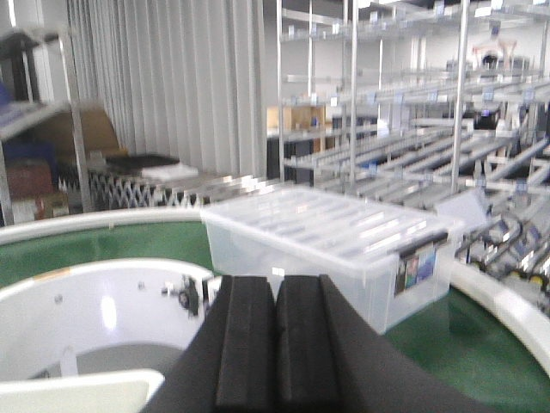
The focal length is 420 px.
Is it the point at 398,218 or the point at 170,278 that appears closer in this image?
the point at 170,278

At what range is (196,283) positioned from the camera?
0.843 m

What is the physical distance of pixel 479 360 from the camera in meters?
0.753

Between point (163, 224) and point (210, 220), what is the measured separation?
53.0 centimetres

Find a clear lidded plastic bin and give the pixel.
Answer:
[326, 249]

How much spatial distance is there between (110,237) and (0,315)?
722mm

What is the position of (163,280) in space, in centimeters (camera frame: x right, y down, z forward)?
(-22.8, 17.8, 87.6)

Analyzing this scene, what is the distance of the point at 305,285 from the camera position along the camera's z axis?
11.1 centimetres

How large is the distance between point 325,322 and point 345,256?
2.552 feet

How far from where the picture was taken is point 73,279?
861 mm

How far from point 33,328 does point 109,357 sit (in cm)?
15.0

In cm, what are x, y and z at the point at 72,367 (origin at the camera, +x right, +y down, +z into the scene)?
(-43.0, 37.1, 91.3)

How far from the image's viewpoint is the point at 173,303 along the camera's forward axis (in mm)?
849

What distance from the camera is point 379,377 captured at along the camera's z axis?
7.8 cm

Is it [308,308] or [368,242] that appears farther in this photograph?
[368,242]

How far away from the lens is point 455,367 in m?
0.738

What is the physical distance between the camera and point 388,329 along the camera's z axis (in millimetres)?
861

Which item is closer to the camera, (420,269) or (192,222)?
(420,269)
